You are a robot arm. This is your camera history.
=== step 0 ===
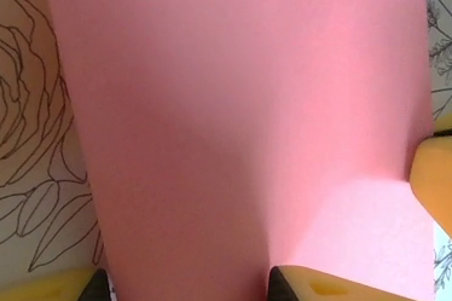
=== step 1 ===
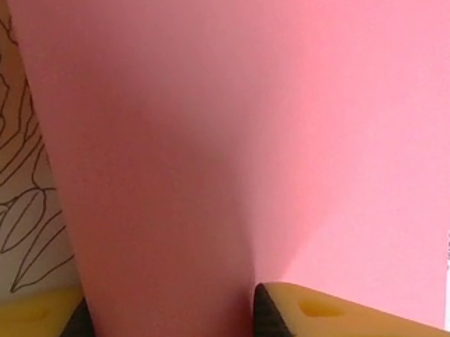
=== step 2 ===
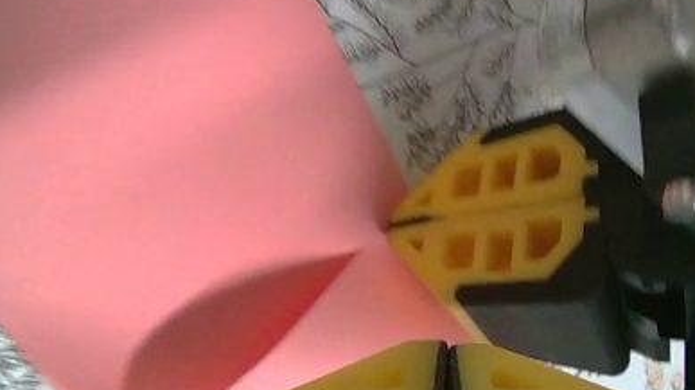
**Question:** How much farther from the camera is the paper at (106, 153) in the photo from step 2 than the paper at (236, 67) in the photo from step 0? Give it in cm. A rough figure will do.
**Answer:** 6 centimeters

